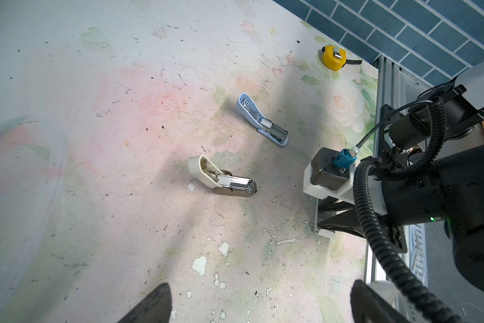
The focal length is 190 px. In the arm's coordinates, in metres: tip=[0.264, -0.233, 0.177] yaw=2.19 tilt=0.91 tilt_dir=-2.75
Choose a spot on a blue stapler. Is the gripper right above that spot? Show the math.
Blue stapler: pixel (275, 133)
Going straight down, the gripper lands at: (220, 278)
Offset right in the picture: about 0.078 m
Offset up in the picture: about 0.215 m
Picture right, in the arm's axes = (cos(yaw), sin(yaw)) = (cos(2.19), sin(2.19)) = (-0.580, 0.814)
Picture up, in the arm's axes = (-sin(yaw), cos(yaw)) = (-0.814, -0.580)
Move = offset right * picture right + offset up * picture up = 0.078 * (-0.580, 0.814) + 0.215 * (-0.814, -0.580) = (-0.220, -0.061) m
Goal = tip + move = (0.264, -0.233) + (-0.220, -0.061) = (0.044, -0.294) m
Length of the move = sqrt((-0.220)^2 + (-0.061)^2) = 0.228 m
Lined up (within 0.02 m)? 0.228 >= 0.02, so no
